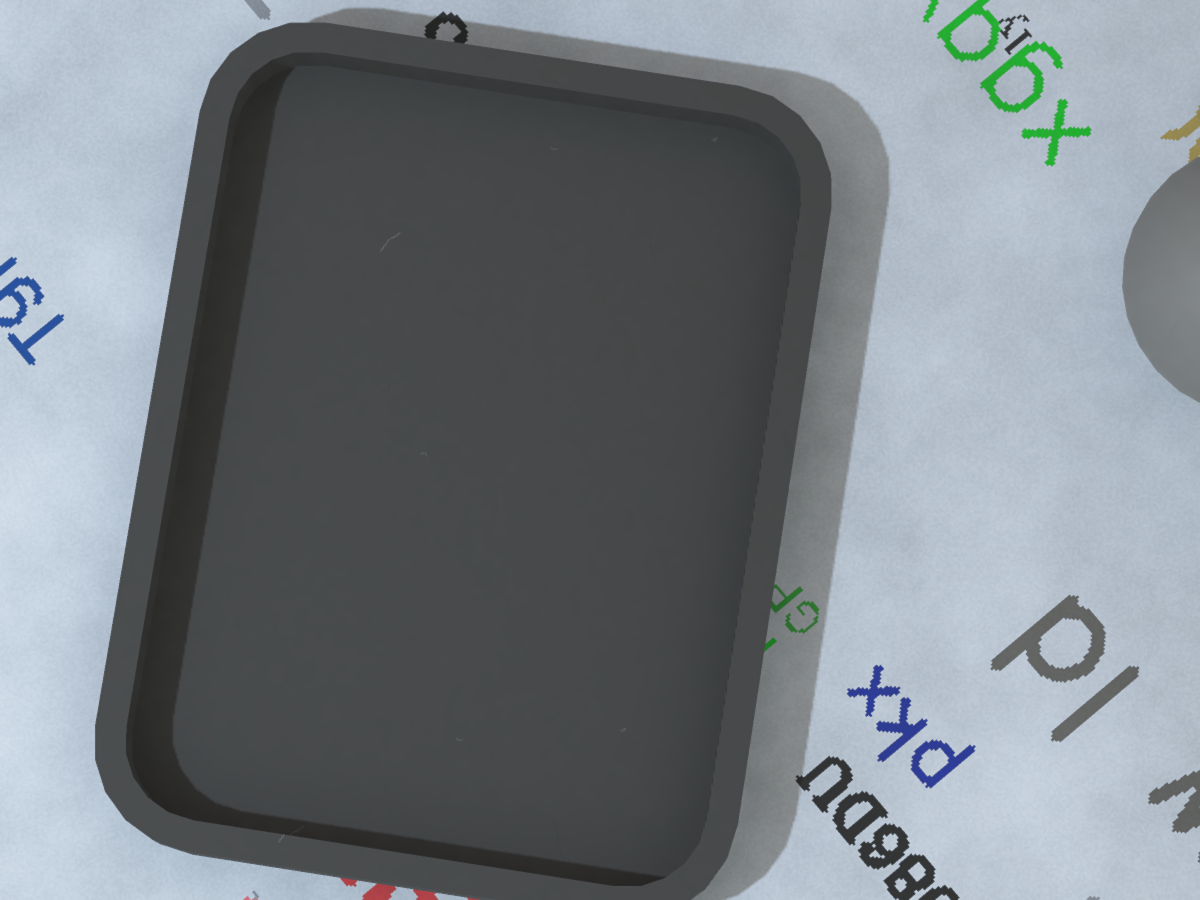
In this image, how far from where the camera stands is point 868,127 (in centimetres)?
118.8

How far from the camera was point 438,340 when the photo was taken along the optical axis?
1177mm

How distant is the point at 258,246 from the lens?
1.181 metres

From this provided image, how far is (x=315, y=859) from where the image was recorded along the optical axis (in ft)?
3.755

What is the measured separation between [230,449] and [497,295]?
0.077 meters

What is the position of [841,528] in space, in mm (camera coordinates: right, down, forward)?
(60, 19, 1174)

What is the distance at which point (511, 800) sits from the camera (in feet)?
3.813

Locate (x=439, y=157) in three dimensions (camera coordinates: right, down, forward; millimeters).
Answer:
(-40, -73, 1184)

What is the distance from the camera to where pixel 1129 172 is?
1186 mm

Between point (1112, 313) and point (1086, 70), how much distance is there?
62 mm

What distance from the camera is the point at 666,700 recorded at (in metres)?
1.166

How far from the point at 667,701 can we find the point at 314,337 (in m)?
0.126

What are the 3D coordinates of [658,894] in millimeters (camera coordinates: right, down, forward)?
(14, 107, 1143)

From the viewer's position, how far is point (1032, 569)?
1.173 m

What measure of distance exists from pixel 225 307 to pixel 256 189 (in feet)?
0.101

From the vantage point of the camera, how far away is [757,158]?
118.4cm

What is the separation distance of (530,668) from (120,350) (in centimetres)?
13.0

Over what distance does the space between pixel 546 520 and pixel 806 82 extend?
0.423 ft
